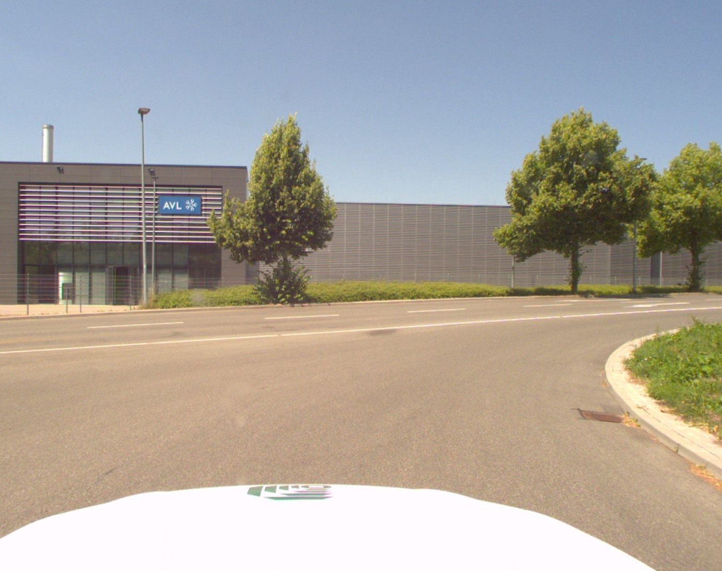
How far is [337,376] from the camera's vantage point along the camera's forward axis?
850cm

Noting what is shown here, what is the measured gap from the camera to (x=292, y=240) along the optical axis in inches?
929

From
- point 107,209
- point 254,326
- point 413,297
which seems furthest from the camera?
point 107,209

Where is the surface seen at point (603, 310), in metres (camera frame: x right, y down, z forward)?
(9.27, 0.99, 22.09)

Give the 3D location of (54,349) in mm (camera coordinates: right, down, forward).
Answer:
(-6898, 1423, 10708)

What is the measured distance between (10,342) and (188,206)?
31.6m

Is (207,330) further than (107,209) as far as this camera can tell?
No

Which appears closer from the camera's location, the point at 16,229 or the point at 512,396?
the point at 512,396

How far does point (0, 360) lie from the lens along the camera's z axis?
9325 millimetres

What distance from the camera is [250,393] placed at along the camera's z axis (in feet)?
23.1

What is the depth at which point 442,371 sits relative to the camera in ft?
31.1

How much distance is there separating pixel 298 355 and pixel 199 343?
304cm

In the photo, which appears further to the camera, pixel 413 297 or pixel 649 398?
pixel 413 297

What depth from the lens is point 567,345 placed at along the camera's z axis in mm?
13438

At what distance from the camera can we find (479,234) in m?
47.5

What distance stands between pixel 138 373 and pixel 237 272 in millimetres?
34911

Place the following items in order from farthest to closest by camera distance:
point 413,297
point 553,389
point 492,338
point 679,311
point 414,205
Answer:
point 414,205, point 413,297, point 679,311, point 492,338, point 553,389

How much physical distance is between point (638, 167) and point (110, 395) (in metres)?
30.8

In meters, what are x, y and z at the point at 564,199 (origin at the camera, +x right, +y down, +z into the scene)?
(10.29, -4.43, 29.05)

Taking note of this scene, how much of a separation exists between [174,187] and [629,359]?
128 ft

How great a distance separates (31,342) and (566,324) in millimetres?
15479

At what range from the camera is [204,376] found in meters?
8.09

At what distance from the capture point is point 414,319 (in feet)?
60.2
